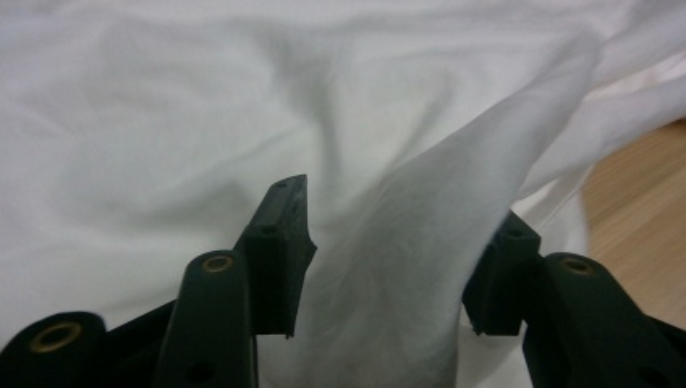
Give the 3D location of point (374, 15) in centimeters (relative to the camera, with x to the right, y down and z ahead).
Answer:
(2.2, -12.0, 23.5)

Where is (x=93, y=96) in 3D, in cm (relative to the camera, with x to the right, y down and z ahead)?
(-13.9, -5.4, 19.4)

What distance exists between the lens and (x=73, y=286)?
0.145 m

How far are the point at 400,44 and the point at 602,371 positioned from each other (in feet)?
0.692

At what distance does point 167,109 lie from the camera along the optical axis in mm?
192

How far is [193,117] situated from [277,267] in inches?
5.59

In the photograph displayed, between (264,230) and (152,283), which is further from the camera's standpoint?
(152,283)

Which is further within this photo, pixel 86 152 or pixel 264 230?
pixel 86 152

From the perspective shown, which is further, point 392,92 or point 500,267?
point 392,92

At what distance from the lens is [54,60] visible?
202 mm

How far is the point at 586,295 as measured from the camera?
0.063 metres

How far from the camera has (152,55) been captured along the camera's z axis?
0.680ft

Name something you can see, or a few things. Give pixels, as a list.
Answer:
- white garment (421, 243)

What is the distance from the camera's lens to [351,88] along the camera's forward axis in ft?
0.657

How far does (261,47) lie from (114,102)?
0.293 ft

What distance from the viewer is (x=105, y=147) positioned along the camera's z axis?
0.178m

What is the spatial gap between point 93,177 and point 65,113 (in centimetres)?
5.0

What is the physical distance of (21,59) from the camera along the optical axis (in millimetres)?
202
